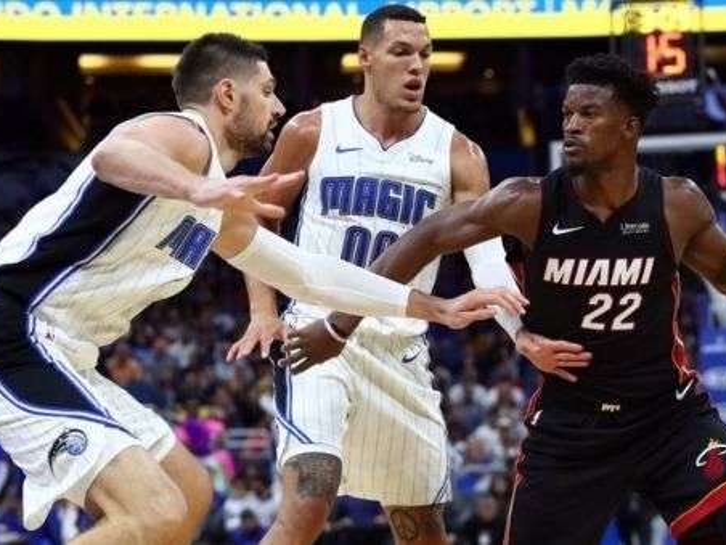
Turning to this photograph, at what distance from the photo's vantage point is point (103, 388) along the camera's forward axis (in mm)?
6397

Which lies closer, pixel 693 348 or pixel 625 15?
pixel 625 15

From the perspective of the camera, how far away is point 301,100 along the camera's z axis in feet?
93.2

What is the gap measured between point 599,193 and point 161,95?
22.7 metres

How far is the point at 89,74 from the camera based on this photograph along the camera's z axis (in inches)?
1170

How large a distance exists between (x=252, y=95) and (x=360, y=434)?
1785 mm

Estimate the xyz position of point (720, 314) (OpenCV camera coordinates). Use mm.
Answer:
(3251, 380, 16939)

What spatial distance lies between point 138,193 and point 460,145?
214cm

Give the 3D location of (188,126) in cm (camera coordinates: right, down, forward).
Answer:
(-58, -49, 629)

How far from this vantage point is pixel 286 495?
7317mm

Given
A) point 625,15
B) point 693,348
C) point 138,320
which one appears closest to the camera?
point 625,15

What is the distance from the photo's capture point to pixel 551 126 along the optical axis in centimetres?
2727

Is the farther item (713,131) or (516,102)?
(516,102)

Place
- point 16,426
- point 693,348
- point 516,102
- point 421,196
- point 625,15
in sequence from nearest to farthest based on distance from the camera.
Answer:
1. point 16,426
2. point 421,196
3. point 625,15
4. point 693,348
5. point 516,102

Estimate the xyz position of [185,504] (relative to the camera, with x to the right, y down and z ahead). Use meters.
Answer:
(-0.57, 0.75, 6.08)

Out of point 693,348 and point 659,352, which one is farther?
point 693,348

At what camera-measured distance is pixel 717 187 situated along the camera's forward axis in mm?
16132

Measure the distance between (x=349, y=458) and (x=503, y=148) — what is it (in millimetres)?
20868

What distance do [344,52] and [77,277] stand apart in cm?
2185

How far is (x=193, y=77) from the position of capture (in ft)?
21.6

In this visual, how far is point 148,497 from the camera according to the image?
19.6 ft

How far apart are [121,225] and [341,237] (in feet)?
5.60

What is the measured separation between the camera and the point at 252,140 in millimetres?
6589
